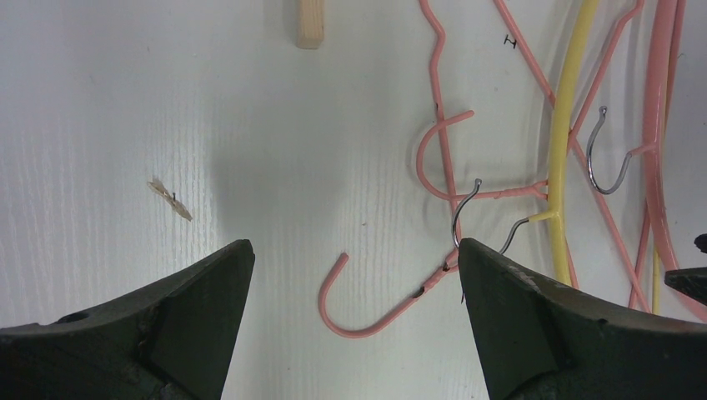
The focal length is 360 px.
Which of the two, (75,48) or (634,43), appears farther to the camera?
(634,43)

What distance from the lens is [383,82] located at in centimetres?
22.5

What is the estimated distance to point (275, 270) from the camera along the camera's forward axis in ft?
0.745

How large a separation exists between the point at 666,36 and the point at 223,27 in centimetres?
32.3

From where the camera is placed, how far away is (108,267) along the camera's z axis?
20.2cm

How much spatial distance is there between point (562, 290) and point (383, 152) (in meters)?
0.156

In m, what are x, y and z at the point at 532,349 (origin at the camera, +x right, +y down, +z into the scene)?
(0.042, 0.036, 0.087)

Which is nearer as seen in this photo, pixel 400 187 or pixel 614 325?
pixel 614 325

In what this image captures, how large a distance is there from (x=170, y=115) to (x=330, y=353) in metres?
0.180

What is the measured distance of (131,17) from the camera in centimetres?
18.6

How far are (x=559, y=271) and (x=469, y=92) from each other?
0.147 meters

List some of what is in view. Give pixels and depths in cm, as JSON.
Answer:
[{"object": "pink hook", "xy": [355, 333], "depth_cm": 24.8}]

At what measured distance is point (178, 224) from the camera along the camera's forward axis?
208 millimetres

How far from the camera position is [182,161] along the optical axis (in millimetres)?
203

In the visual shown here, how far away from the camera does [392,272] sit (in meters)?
0.248

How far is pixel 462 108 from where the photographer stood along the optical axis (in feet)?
0.793

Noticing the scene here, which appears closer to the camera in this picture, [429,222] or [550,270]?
[429,222]

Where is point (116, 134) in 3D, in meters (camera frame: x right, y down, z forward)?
(-0.131, -0.036, 0.193)
